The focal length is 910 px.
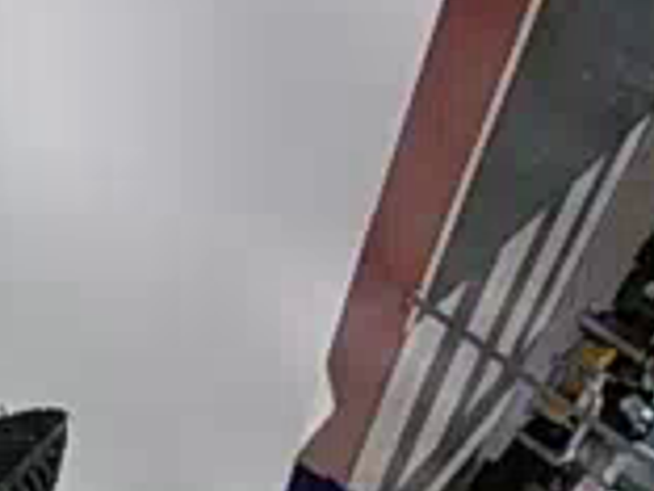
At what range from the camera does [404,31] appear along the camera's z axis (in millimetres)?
518

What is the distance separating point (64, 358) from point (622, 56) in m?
4.855

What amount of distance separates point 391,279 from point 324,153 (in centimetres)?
331.6

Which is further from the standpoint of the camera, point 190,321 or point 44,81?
point 190,321

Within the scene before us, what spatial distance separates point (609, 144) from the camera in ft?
18.919

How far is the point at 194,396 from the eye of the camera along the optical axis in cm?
56.9

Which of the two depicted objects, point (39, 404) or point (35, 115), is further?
point (39, 404)

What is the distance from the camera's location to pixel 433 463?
6803mm

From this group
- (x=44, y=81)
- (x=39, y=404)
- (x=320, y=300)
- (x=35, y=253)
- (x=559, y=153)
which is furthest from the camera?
(x=559, y=153)

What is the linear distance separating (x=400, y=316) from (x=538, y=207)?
54.61 inches

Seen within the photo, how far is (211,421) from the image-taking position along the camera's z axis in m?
0.612

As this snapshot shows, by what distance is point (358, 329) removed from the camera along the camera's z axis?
12.517 ft

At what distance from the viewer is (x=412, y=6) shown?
1.659 ft

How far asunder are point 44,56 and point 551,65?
151.68 inches

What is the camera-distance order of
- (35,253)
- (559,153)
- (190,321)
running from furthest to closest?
(559,153) → (190,321) → (35,253)

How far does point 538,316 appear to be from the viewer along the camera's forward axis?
6.782 m

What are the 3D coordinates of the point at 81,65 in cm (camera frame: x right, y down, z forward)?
(-8.5, -6.4, 32.9)

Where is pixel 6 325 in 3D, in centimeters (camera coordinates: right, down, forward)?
(-12.6, 3.1, 38.2)

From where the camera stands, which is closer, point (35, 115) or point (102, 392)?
point (35, 115)

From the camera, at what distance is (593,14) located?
4008 millimetres

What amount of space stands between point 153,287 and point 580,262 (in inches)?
272.55

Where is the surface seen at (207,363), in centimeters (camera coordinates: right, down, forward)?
(-6.8, 6.9, 55.8)

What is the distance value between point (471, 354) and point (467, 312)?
2.581 feet
